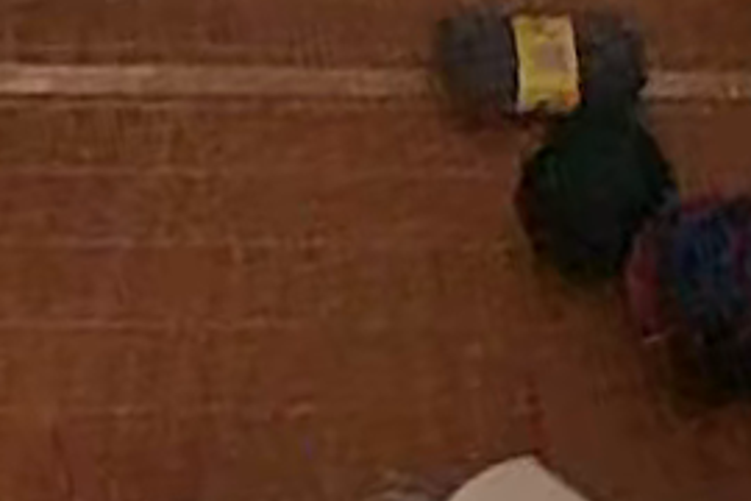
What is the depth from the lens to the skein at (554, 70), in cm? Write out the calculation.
Edges: (433, 62), (646, 62)
Real size across the view ≈ 10.9 cm
Size in the image = 646 - 433 = 213 px
Focal length ≈ 1800 px
Depth = focal length × real size / size in the image = 1800 × 10.9 / 213 = 92.1 cm
